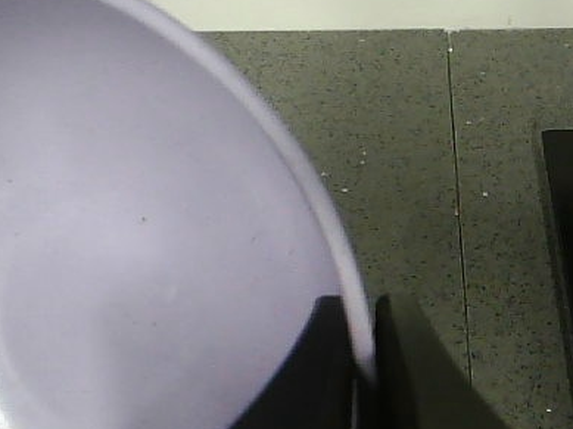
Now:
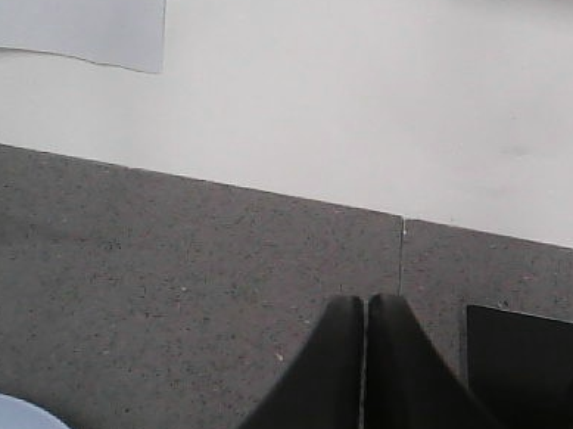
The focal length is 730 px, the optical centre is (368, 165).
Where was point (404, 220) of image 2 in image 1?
[448, 34]
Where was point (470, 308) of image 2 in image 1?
[547, 135]
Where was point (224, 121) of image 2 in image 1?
out of view
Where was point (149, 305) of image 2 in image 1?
hidden
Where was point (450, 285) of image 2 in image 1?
[517, 108]
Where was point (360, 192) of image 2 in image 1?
[385, 9]
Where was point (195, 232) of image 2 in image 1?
hidden
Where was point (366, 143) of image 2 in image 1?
out of view
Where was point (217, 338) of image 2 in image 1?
hidden
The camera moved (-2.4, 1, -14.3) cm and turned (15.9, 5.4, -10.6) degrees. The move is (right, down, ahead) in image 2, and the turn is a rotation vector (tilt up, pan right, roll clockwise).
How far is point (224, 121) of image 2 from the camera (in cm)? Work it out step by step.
In image 1: out of view, so can't triangulate
Depth by eye ≈ 66.8 cm
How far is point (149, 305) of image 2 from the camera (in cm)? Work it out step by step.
In image 1: hidden, so can't triangulate
Depth by eye ≈ 58.1 cm
